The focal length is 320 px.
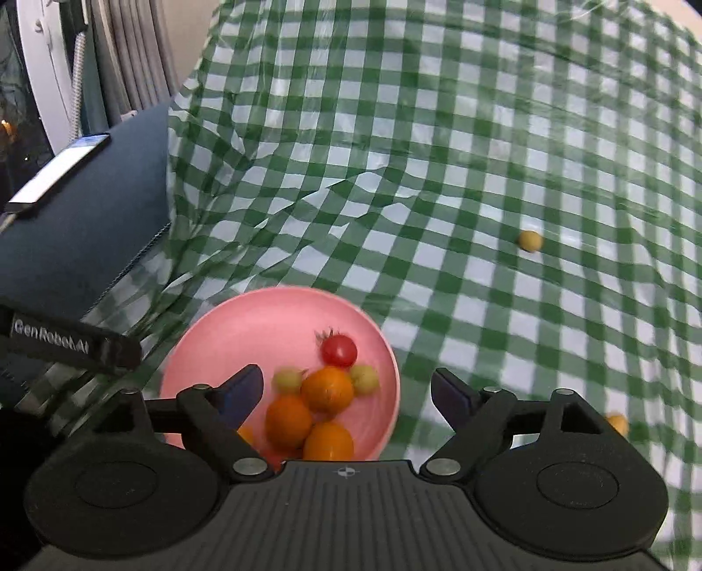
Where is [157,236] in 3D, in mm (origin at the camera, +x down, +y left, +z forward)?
(-74, 246, 373)

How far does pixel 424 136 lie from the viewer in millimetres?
458

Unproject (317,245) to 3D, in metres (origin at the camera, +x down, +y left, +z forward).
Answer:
(-0.056, 0.034, 0.387)

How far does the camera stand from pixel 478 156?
437 mm

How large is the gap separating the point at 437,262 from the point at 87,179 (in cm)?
41.9

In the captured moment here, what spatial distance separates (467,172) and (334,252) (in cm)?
24.6

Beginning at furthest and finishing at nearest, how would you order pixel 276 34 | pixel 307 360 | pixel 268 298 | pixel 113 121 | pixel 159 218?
pixel 113 121, pixel 276 34, pixel 159 218, pixel 268 298, pixel 307 360

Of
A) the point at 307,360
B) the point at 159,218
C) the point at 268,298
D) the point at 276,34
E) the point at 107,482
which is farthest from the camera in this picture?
the point at 276,34

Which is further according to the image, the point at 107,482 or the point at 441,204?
the point at 441,204

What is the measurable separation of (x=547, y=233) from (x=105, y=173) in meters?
0.56

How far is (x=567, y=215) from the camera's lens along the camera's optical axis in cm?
38.5

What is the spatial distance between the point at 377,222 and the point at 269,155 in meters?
0.22

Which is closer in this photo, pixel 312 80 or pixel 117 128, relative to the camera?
pixel 117 128

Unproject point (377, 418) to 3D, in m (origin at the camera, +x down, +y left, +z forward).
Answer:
(0.094, -0.023, 0.235)

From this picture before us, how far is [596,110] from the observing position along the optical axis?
13.63 inches

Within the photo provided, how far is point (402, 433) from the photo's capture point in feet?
0.79

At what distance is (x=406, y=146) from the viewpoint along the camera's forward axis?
470 mm

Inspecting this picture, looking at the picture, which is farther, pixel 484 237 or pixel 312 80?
pixel 312 80

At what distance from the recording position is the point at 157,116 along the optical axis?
364 millimetres

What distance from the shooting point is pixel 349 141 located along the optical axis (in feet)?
1.58

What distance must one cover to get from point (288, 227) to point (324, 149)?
169 mm

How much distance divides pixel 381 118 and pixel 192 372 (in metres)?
0.44

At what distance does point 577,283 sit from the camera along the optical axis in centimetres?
33.0
